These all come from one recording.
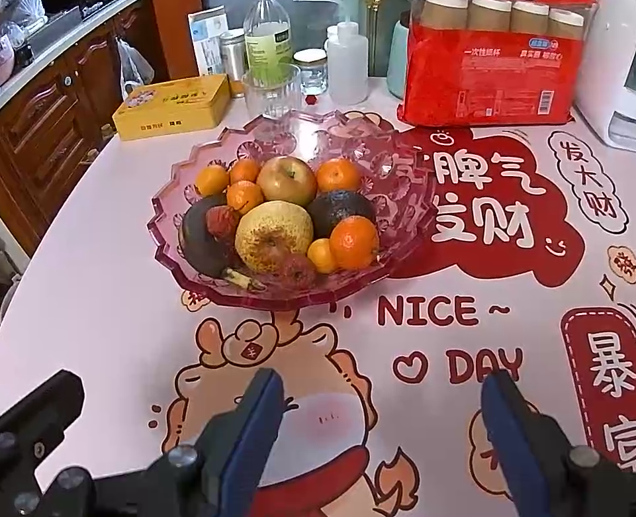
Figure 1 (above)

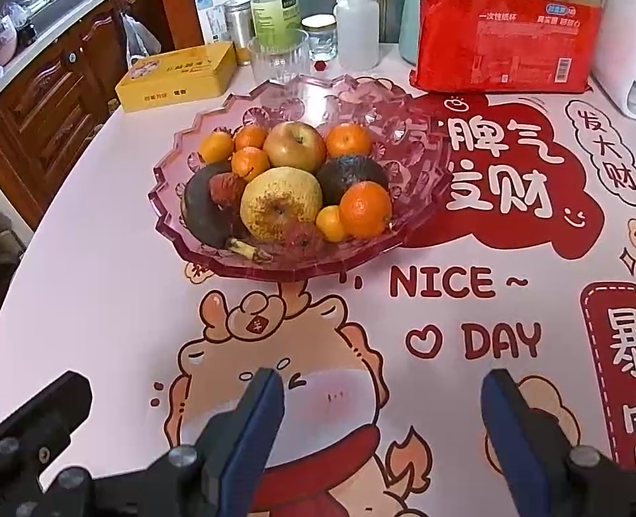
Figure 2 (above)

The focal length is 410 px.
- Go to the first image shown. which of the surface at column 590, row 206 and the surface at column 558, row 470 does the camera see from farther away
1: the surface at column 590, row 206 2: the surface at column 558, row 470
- 1: the surface at column 590, row 206
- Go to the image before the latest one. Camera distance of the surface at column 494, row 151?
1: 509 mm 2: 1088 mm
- 1: 509 mm
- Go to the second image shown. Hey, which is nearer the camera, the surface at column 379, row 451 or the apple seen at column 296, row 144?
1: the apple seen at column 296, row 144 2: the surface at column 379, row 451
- 2: the surface at column 379, row 451
